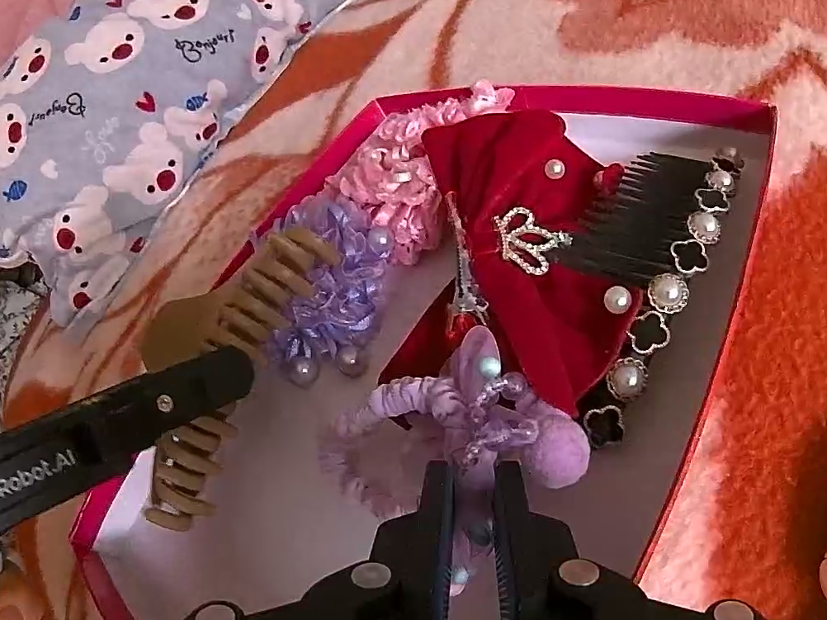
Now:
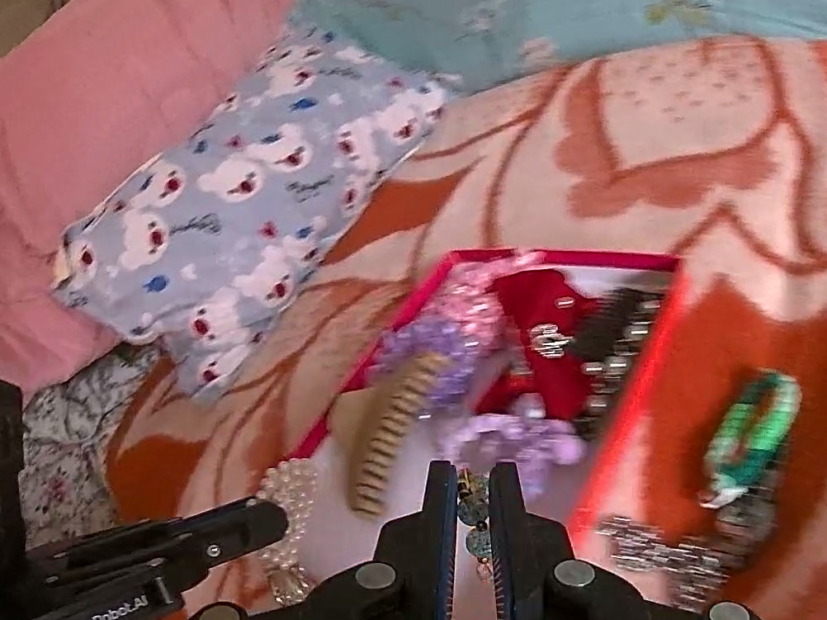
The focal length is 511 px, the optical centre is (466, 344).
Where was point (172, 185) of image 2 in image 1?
[36, 64]
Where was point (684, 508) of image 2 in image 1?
[786, 600]
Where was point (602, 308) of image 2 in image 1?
[630, 183]
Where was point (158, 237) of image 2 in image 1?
[15, 131]
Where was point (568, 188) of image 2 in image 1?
[557, 19]
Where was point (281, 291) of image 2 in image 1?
[167, 181]
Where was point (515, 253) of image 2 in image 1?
[471, 93]
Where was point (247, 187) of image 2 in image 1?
[122, 52]
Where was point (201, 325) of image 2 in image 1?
[66, 236]
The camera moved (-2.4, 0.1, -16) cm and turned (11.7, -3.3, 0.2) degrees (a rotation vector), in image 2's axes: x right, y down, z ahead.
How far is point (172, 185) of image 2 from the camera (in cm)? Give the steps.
Match in image 1: (36, 64)
Lens distortion: too large to triangulate
Depth ≈ 50.1 cm
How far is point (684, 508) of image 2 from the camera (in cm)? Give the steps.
Match in image 1: (786, 600)
Lens distortion: too large to triangulate
Depth ≈ 24.3 cm
